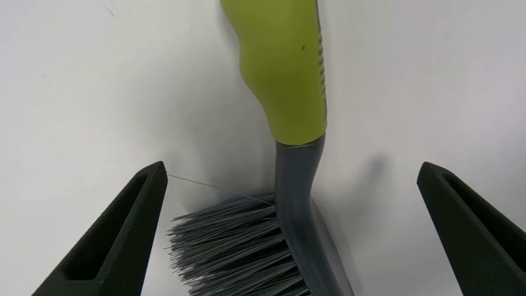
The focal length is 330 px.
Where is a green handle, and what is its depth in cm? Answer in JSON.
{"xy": [275, 23], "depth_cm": 9.4}
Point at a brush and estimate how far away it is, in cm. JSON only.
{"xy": [257, 262], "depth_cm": 15.8}
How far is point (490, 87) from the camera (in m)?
0.13
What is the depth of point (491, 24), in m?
0.12
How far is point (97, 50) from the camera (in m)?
0.13
